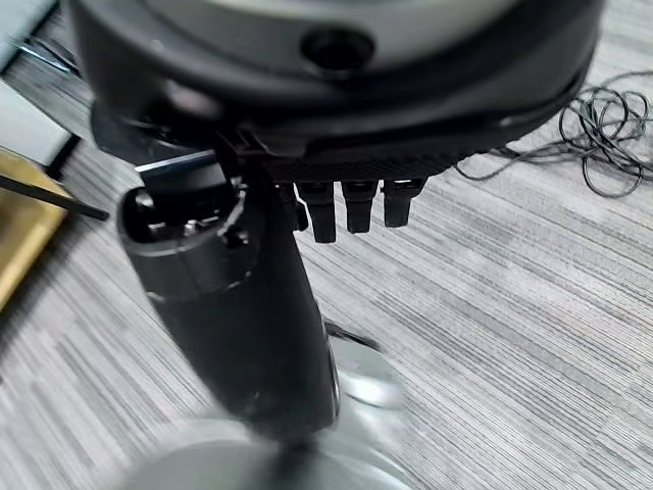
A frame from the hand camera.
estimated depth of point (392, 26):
0.043 m.
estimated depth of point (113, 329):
0.804 m.
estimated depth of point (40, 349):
0.879 m.
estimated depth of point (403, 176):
0.081 m.
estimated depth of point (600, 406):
0.494 m.
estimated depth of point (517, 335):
0.542 m.
